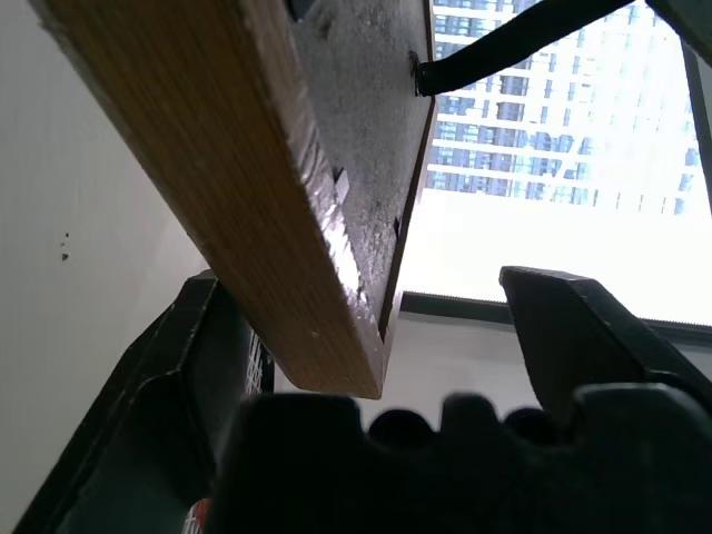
point (540, 272) distance from lens:
4 inches
depth to point (346, 253):
3 inches
range point (309, 195) to point (540, 272):
2 inches
camera depth of point (264, 272):
3 inches
real distance point (236, 184) to point (346, 253):
1 inch
